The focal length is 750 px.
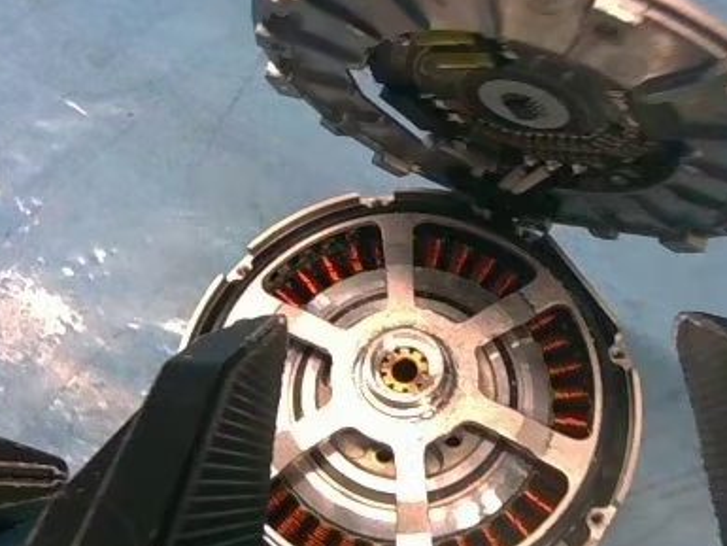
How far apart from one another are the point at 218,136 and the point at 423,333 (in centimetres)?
10.2

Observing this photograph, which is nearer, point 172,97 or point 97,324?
point 97,324

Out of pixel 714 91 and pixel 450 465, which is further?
pixel 450 465

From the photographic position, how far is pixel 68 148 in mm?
229

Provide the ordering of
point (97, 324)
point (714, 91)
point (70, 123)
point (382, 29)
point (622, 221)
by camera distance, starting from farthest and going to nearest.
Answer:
point (70, 123), point (97, 324), point (622, 221), point (382, 29), point (714, 91)

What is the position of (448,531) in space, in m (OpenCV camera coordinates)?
(0.017, 0.052, 0.149)

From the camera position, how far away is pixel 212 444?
7.3cm

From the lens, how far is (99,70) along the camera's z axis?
0.244 metres

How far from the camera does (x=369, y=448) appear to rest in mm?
159

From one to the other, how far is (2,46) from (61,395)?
128 millimetres

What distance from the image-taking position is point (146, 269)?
0.685 feet

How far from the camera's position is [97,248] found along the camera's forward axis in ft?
0.697

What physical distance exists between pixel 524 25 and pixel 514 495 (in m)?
0.097

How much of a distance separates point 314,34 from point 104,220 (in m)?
0.120

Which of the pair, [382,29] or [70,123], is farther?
[70,123]

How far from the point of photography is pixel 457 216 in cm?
17.2

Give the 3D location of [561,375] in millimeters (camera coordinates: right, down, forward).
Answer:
(43, 22, 160)

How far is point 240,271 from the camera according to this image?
0.563ft

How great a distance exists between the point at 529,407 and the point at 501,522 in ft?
0.083

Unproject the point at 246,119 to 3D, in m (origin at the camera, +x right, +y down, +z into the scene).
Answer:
(-0.036, -0.048, 0.233)

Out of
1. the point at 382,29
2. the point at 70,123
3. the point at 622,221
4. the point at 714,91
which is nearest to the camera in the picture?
the point at 714,91

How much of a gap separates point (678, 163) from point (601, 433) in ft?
0.208

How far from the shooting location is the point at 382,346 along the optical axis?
0.166 metres
